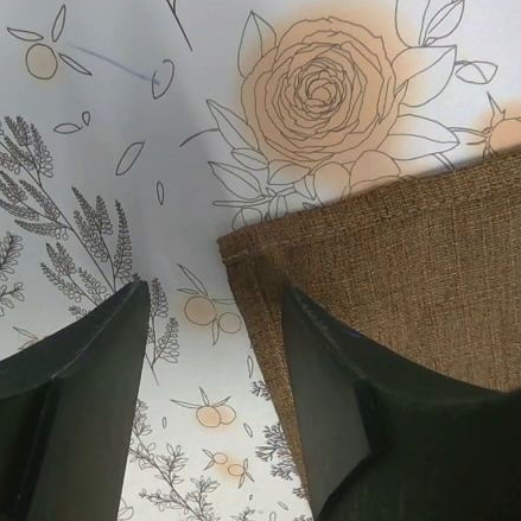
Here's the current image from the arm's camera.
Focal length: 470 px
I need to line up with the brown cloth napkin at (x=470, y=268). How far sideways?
right: 7.9 centimetres
